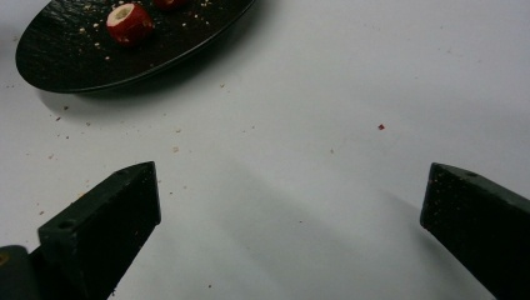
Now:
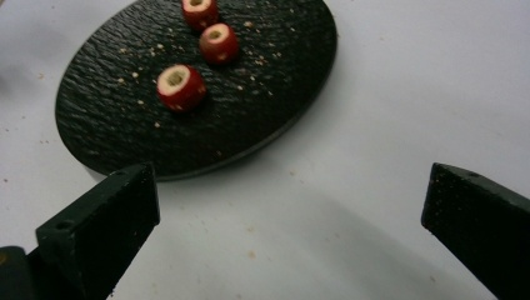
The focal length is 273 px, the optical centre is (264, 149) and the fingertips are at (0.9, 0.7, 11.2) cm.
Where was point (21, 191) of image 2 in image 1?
out of view
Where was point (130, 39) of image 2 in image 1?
out of view
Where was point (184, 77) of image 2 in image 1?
[129, 11]
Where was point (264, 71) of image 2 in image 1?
[206, 10]
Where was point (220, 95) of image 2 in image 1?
[166, 32]
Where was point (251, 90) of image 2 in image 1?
[193, 25]
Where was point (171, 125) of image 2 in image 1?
[120, 57]
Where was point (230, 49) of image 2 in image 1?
out of view
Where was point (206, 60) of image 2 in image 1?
[159, 7]
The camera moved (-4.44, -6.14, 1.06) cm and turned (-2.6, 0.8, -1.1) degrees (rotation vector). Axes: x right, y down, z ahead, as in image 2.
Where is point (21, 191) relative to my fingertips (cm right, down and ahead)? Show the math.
In image 1: out of view, so can't triangulate
Estimated depth ≈ 18.8 cm
Right of the camera ≈ -16.9 cm
Down from the camera ≈ 2.9 cm
From the fingertips = (right, down, depth) - fingertips = (-16.9, 2.9, 18.8) - (0.9, 0.7, 11.2) = (-17.8, 2.2, 7.6) cm
If I closed now, would that point be between the fingertips? no
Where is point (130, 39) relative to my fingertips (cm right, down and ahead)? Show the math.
In image 1: out of view, so can't triangulate
Estimated depth ≈ 23.5 cm
Right of the camera = (x - centre x) · depth / focal length = (130 - 264) · 23.5 / 273 = -11.5 cm
Down from the camera = (y - centre y) · depth / focal length = (39 - 149) · 23.5 / 273 = -9.5 cm
From the fingertips = (right, down, depth) - fingertips = (-11.5, -9.5, 23.5) - (0.9, 0.7, 11.2) = (-12.4, -10.2, 12.3) cm
If I closed now, would that point be between the fingertips? no
